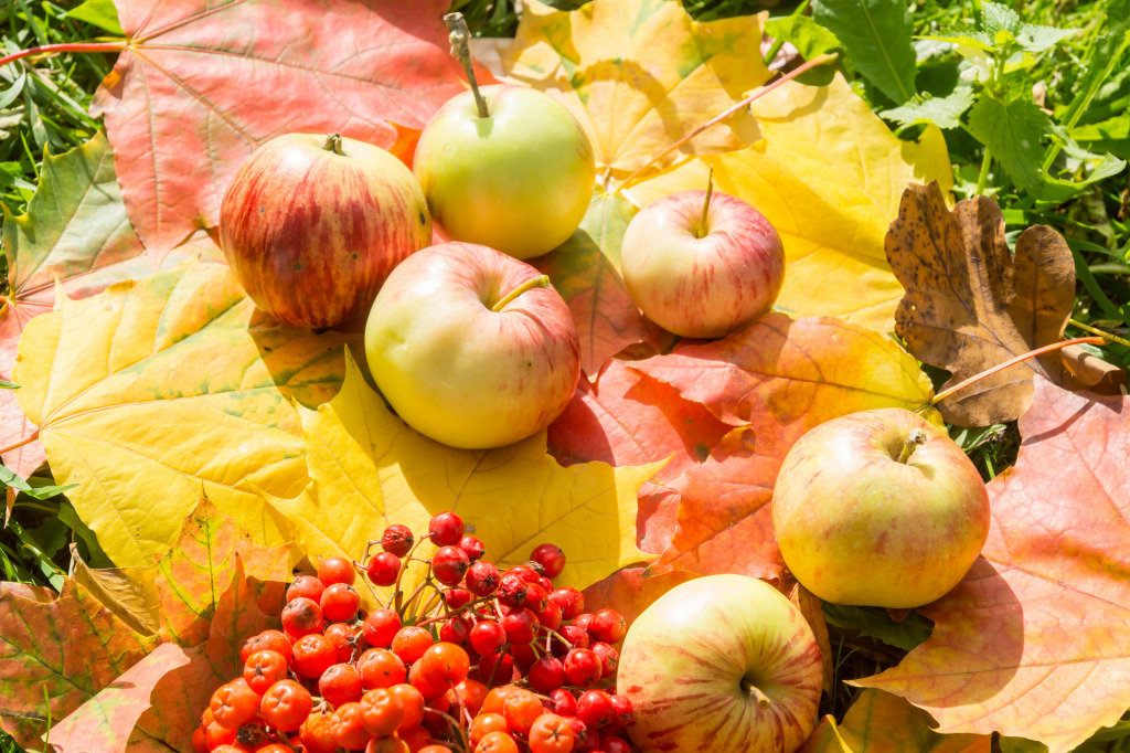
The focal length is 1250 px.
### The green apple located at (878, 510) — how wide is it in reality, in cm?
6.3 centimeters

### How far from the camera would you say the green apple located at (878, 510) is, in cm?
36.0 centimeters

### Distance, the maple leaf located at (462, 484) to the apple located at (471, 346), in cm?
4.5 centimeters

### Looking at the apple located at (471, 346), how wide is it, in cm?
6.7 centimeters

